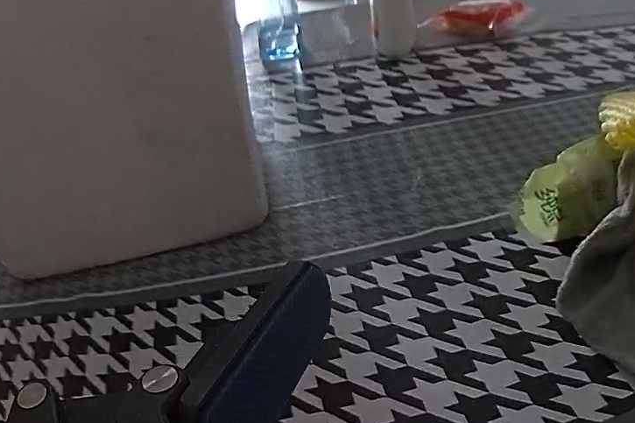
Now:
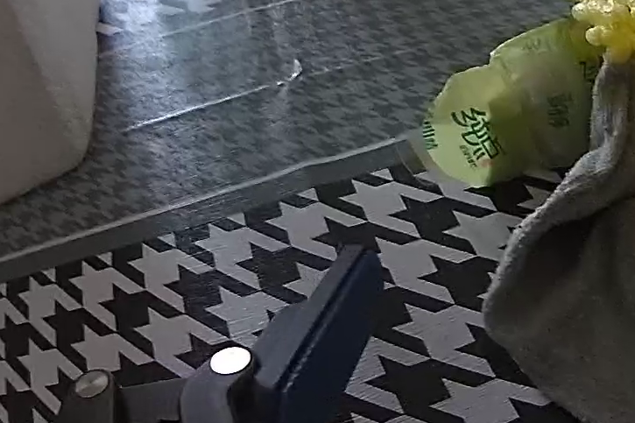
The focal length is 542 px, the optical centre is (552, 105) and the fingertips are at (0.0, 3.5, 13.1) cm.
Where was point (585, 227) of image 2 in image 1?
[617, 256]
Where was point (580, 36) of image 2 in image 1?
[605, 142]
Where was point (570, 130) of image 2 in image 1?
[606, 202]
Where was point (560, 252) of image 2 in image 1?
[603, 272]
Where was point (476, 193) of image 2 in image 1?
[549, 245]
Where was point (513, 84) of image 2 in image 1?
[572, 174]
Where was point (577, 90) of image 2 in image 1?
[610, 177]
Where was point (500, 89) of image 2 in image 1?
[564, 177]
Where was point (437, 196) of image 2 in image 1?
[523, 247]
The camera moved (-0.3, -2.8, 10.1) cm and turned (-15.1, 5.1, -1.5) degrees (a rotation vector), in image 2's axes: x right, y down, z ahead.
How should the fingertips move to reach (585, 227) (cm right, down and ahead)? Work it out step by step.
Same point in image 1: (617, 256)
Lens distortion: small
With the camera's turn undone = (617, 256) rotated by (15.1, -5.1, 1.5) degrees = (565, 110)
Disparity in y = 110 - 227 = -117 px
Pixels from centre = 110 - 105 = 5 px
Depth = (focal length × move down - pixels from centre × move ahead) / disparity = (542 × (-2.8) - 5 × 10.1) / (-117) = (-1517.6 - 50.5) / (-117) = -1568.1 / (-117) = 13.4 cm
Right of the camera = (x - centre x) × depth / focal length = (585 - 552) × 13.4 / 542 = 0.8 cm
Down from the camera = (y - centre y) × depth / focal length = (227 - 105) × 13.4 / 542 = 3.0 cm
Offset = (right, down, depth) - fingertips = (0.8, 3.0, 13.4) - (0.0, 3.5, 13.1) = (0.8, -0.5, 0.3) cm
Between the fingers? yes
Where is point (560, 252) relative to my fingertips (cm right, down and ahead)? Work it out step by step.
Same point in image 1: (603, 272)
Lens distortion: small
With the camera's turn undone = (603, 272) rotated by (15.1, -5.1, 1.5) degrees = (551, 124)
Disparity in y = 124 - 252 = -128 px
Pixels from centre = 124 - 105 = 19 px
Depth = (focal length × move down - pixels from centre × move ahead) / disparity = (542 × (-2.8) - 19 × 10.1) / (-128) = (-1517.6 - 191.9) / (-128) = -1709.5 / (-128) = 13.4 cm
Right of the camera = (x - centre x) × depth / focal length = (560 - 552) × 13.4 / 542 = 0.2 cm
Down from the camera = (y - centre y) × depth / focal length = (252 - 105) × 13.4 / 542 = 3.6 cm
Offset = (right, down, depth) - fingertips = (0.2, 3.6, 13.4) - (0.0, 3.5, 13.1) = (0.2, 0.1, 0.3) cm
Between the fingers? yes
